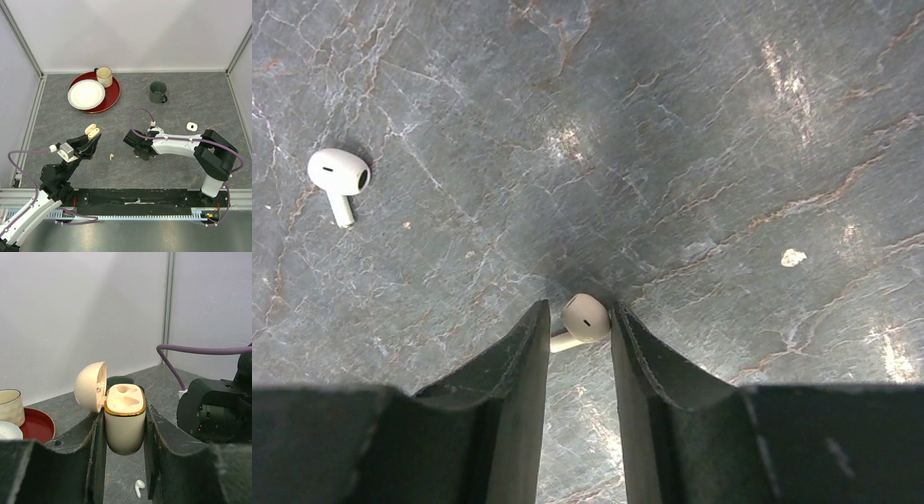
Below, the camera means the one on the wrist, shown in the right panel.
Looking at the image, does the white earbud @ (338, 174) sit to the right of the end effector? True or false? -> False.
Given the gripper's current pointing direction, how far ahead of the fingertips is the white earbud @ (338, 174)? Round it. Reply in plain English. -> Depth-wise, along the approach, the white earbud @ (338, 174) lies in front of the fingers by 3 cm.
